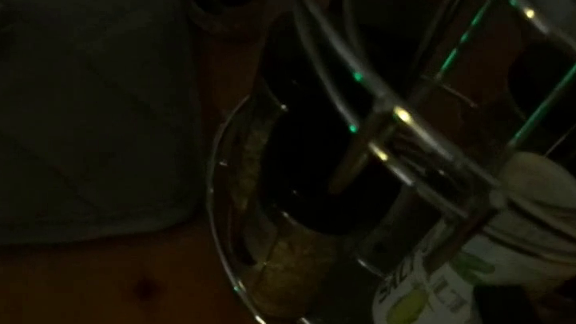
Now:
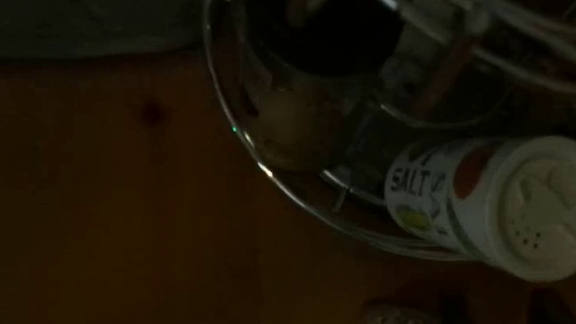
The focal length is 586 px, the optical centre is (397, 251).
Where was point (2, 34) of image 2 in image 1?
out of view
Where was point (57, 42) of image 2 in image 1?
[53, 228]
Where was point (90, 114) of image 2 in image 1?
[83, 293]
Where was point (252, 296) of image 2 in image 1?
out of view
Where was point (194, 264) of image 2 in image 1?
out of view
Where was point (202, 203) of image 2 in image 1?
out of view
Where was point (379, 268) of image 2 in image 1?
out of view
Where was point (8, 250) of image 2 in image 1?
out of view
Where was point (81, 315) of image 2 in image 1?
out of view
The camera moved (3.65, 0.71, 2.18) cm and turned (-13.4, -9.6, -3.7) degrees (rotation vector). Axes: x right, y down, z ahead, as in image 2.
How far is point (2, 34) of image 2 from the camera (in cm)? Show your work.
Same point in image 1: out of view, so can't triangulate
Estimated depth ≈ 22.6 cm
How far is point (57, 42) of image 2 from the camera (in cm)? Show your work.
Same point in image 1: (53, 228)
Lens distortion: small
Without the rotation = (53, 228) rotated by (13.4, 9.6, 3.7) degrees = (170, 76)
Parallax in x = 170 - 57 = 113 px
Pixels from centre = 170 - 397 = -227 px
Depth = (focal length × move right - pixels from centre × move ahead) / parallax = (586 × 3.65 - (-227) × 2.18) / 113 = (2138.9 - (-494.86)) / 113 = 2633.76 / 113 = 23.3 cm
